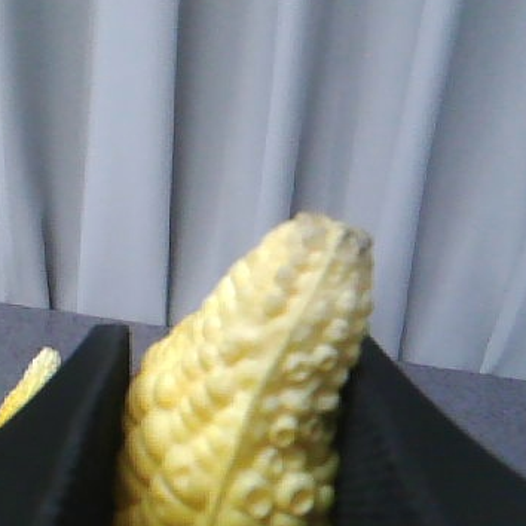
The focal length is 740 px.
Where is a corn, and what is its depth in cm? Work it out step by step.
Position in the image: (228, 462)
Opposite edges: (133, 380), (335, 417)
Apparent size = √((335 − 133)² + (417 − 380)²) = 205 px
Real size ≈ 3.1 cm
Depth = focal length × real size / apparent size = 740 × 3.1 / 205 = 11.2 cm
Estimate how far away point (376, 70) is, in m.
0.67
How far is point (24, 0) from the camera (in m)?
0.69
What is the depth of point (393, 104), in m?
0.68
